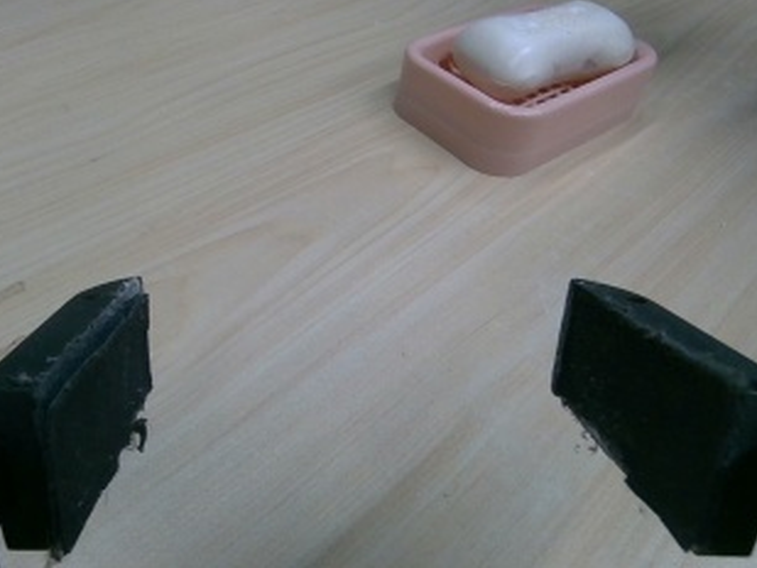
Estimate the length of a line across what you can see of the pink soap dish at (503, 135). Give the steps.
Real size ≈ 12.7 cm
Edge pixels: (398, 95), (630, 113)
Size in pixels = sqrt((630 - 398)^2 + (113 - 95)^2) = 233 px
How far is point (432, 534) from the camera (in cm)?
15.4
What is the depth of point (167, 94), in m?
0.297
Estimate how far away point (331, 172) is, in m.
0.257
